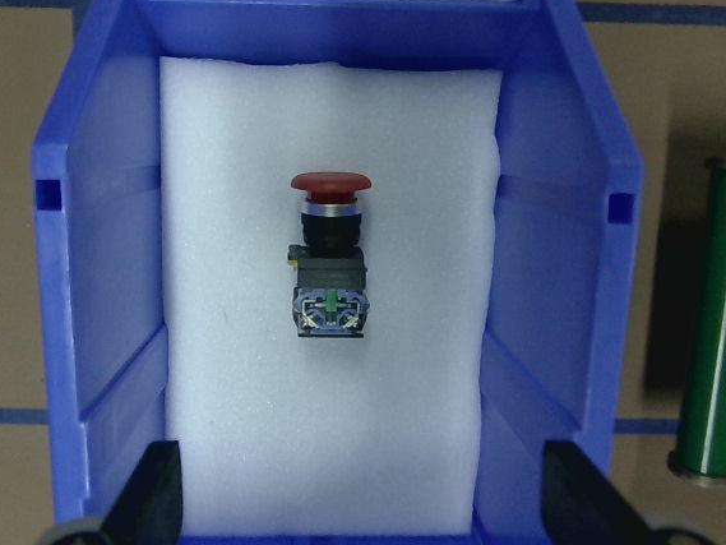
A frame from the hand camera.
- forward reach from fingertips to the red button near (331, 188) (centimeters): 11
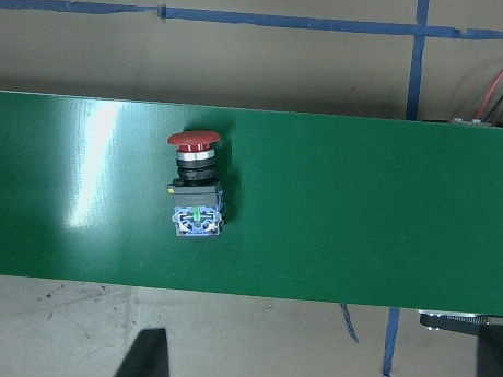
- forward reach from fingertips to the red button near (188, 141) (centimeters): 22
